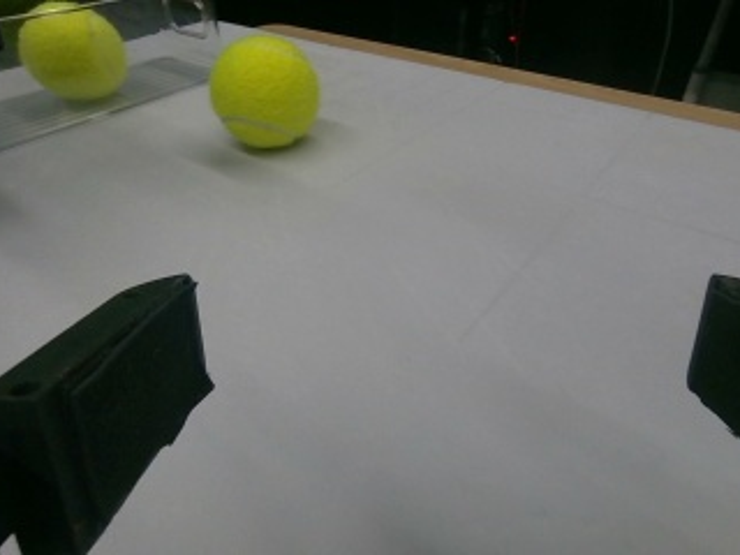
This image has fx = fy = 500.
(1) is the point at column 533, row 116 behind the point at column 19, row 486 depth-wise
True or false?
Solution: True.
(2) Check which of the point at column 646, row 350 and the point at column 662, row 206 is farther from the camera.
Solution: The point at column 662, row 206.
(3) What's the spatial distance between the point at column 560, row 442 and the point at column 662, row 206?
Solution: Approximately 17.0 cm.
(4) If I'm looking through this camera, how far away is the point at column 560, row 442?
Solution: Approximately 15.6 cm.
